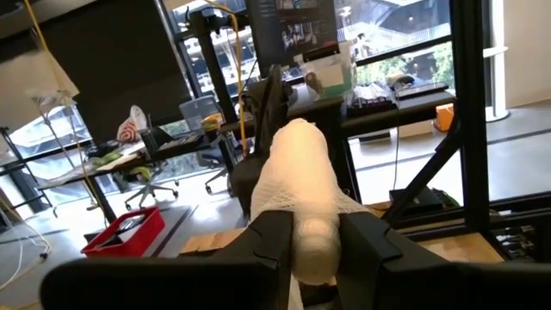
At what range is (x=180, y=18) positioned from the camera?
288.7 centimetres

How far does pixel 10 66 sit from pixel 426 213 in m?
4.396

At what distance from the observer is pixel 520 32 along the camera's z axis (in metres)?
2.508

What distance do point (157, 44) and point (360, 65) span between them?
7.083 feet

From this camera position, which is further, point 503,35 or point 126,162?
point 503,35

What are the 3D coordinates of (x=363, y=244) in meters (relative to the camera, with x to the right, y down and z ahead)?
(0.020, 0.020, 0.065)

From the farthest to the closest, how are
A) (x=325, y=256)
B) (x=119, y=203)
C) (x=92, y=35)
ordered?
(x=119, y=203), (x=92, y=35), (x=325, y=256)

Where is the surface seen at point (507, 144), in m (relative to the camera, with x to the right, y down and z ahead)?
(1.836, -0.109, 2.202)

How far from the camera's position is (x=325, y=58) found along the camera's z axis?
33.28 inches

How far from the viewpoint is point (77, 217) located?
139.30 inches

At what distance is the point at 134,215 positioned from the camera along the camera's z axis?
8.685 feet

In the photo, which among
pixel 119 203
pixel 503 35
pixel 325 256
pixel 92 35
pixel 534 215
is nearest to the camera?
pixel 325 256

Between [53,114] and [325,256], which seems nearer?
[325,256]

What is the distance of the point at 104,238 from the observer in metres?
2.365

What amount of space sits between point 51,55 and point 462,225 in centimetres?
393.6

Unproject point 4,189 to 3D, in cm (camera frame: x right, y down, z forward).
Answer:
(-346.8, 39.5, 349.8)

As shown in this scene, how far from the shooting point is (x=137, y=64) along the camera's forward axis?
3020 mm

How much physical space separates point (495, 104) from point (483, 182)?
295.2 centimetres

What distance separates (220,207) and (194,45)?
5.735 feet

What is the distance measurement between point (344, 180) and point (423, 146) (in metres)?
2.021

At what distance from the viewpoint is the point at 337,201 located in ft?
0.302

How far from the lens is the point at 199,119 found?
9.882ft

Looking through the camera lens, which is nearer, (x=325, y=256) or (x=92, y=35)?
(x=325, y=256)
